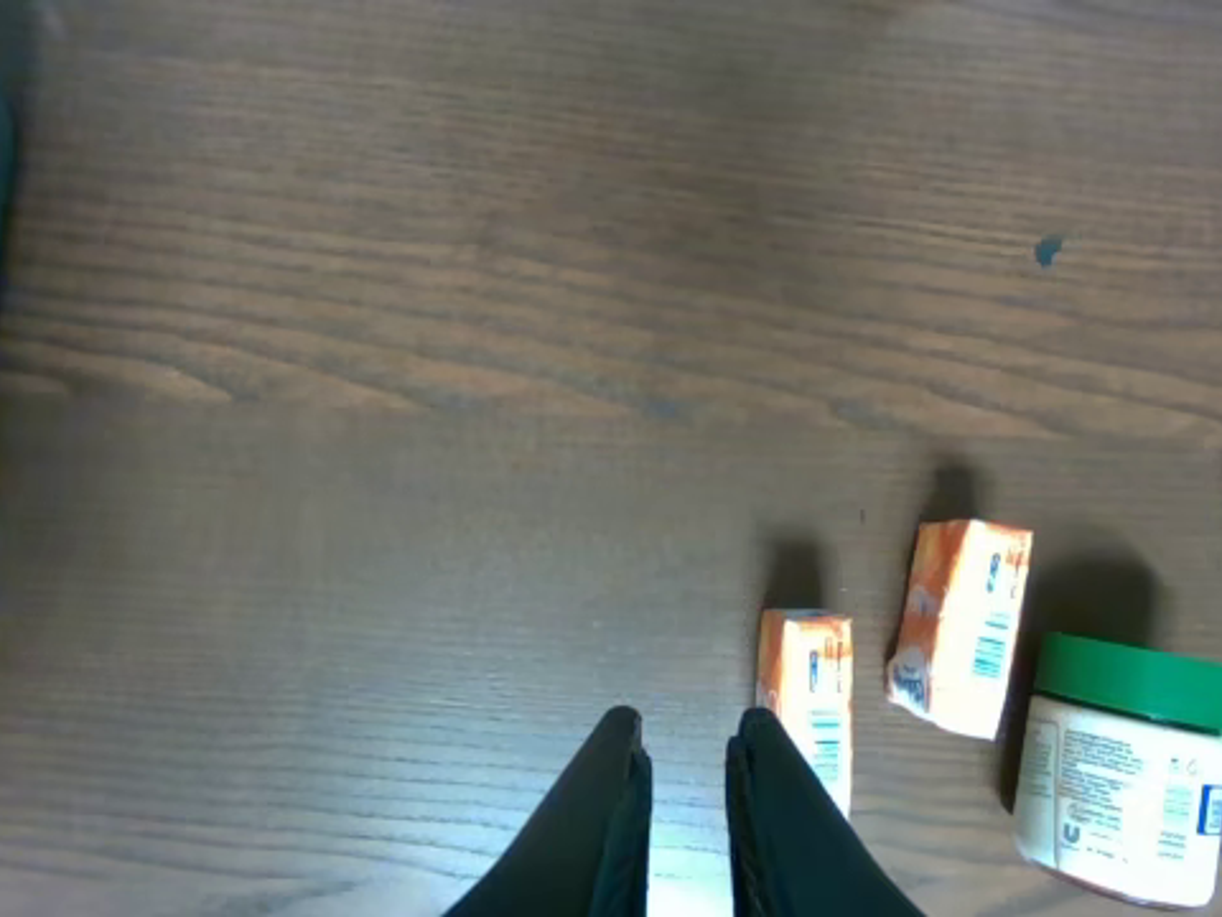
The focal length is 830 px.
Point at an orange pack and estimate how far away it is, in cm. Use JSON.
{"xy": [971, 556], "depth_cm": 29.3}
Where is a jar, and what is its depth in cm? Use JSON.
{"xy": [1123, 762], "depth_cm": 27.9}
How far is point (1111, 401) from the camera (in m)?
0.36
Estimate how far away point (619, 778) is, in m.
0.07
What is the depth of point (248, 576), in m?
0.32
